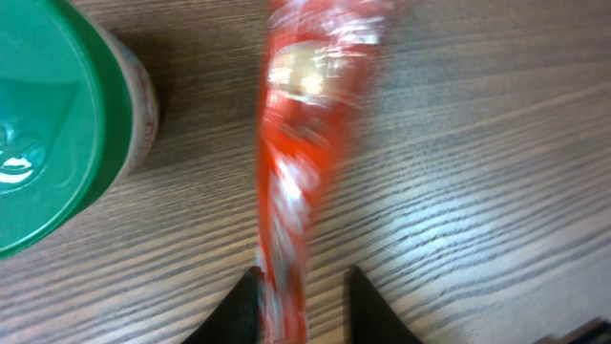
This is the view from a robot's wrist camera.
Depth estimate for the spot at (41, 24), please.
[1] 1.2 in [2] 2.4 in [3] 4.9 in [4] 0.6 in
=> 2
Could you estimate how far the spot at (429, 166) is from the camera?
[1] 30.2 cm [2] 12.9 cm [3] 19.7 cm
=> 3
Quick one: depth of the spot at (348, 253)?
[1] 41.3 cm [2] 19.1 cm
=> 2
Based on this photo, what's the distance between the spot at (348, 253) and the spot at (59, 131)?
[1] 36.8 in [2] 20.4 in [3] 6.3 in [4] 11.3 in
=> 3
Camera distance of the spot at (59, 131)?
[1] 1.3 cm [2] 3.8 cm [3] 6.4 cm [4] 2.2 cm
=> 3
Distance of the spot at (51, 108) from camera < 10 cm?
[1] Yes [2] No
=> 1
